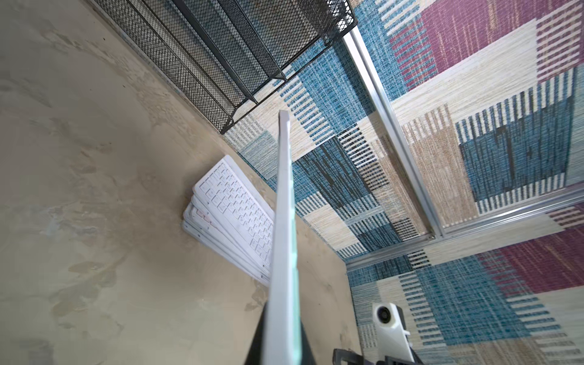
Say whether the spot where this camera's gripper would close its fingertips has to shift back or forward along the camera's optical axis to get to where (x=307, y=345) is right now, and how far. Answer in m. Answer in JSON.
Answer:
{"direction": "back", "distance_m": 0.027}

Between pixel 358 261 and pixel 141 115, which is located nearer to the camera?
pixel 141 115

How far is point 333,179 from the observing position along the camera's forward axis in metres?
0.673

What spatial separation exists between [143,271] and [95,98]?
0.251 m

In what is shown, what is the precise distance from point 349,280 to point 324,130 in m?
0.614

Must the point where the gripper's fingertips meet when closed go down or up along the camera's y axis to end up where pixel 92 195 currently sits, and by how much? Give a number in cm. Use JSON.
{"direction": "up", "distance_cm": 2.9}

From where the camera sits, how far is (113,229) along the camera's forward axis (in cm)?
26.1

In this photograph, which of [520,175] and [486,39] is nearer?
[486,39]

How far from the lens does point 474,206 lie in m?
0.678

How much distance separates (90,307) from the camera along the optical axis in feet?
0.714

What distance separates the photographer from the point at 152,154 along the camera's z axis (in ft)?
1.124

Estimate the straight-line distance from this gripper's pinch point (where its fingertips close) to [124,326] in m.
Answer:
0.251

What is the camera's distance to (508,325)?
56.9cm

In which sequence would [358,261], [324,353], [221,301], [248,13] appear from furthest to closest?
[358,261] > [324,353] > [248,13] > [221,301]

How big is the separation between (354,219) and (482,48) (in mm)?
547

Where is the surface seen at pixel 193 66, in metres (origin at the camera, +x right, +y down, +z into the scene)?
(-0.208, -0.242, 0.476)

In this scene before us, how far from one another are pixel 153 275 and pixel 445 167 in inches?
29.38

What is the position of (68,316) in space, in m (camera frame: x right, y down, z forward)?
(-0.214, 0.131, 0.203)

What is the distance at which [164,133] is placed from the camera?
37.8cm

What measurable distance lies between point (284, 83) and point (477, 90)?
0.449 metres

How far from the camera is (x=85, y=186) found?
25.5 centimetres

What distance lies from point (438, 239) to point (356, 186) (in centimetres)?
40.5

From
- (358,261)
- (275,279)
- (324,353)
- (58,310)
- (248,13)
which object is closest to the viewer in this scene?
(275,279)

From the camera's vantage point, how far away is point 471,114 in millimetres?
507

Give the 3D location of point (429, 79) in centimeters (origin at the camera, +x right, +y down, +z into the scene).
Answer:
(34.1, -21.3, 47.3)

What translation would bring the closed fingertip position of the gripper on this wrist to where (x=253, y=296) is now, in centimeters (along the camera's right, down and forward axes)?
(-5.6, 16.1, 29.3)

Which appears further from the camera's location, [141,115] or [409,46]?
[409,46]
